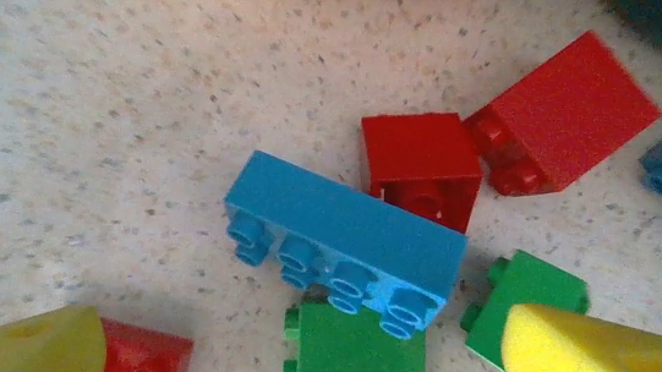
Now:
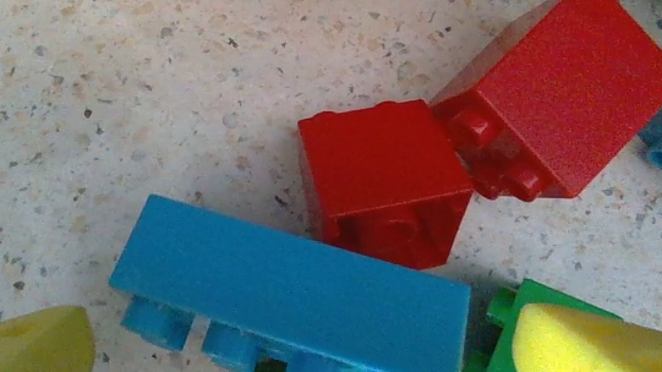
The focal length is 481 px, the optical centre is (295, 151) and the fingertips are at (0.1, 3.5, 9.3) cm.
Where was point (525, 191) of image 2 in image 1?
[524, 184]
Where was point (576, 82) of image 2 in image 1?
[570, 107]
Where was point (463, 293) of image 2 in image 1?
[462, 239]
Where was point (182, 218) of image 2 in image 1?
[275, 166]
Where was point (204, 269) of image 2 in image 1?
[287, 199]
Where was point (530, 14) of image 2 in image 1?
[550, 57]
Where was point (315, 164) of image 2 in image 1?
[368, 147]
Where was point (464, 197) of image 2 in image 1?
[475, 181]
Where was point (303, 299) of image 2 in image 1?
[349, 226]
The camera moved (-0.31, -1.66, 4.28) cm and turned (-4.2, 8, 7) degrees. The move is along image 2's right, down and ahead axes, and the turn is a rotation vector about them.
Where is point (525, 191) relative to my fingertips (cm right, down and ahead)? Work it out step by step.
In image 1: (524, 184)
Lens distortion: small
With the camera's turn undone = (524, 184) rotated by (4.2, -8, -7) degrees = (446, 125)
Disparity in x = 446 - 525 = -79 px
Pixels from centre = 446 - 295 = 151 px
Depth = (focal length * move right - pixels from centre * move ahead) / disparity = (481 * (-0.31) - 151 * 4.28) / (-79) = (-149.11 - 646.28) / (-79) = -795.39 / (-79) = 10.1 cm
Right of the camera = (x - centre x) * depth / focal length = (525 - 295) * 10.1 / 481 = 4.8 cm
Down from the camera = (y - centre y) * depth / focal length = (191 - 151) * 10.1 / 481 = 0.8 cm
Offset = (right, down, depth) - fingertips = (4.8, 0.8, 10.1) - (0.1, 3.5, 9.3) = (4.7, -2.7, 0.8) cm
Between the fingers? no
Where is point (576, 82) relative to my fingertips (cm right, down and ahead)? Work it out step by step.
In image 1: (570, 107)
Lens distortion: small
With the camera's turn undone = (570, 107) rotated by (4.2, -8, -7) degrees = (481, 48)
Disparity in x = 481 - 576 = -95 px
Pixels from centre = 481 - 295 = 186 px
Depth = (focal length * move right - pixels from centre * move ahead) / disparity = (481 * (-0.31) - 186 * 4.28) / (-95) = (-149.11 - 796.08) / (-95) = -945.19 / (-95) = 9.9 cm
Right of the camera = (x - centre x) * depth / focal length = (576 - 295) * 9.9 / 481 = 5.8 cm
Down from the camera = (y - centre y) * depth / focal length = (82 - 151) * 9.9 / 481 = -1.4 cm
Offset = (right, down, depth) - fingertips = (5.8, -1.4, 9.9) - (0.1, 3.5, 9.3) = (5.7, -4.9, 0.6) cm
Between the fingers? no
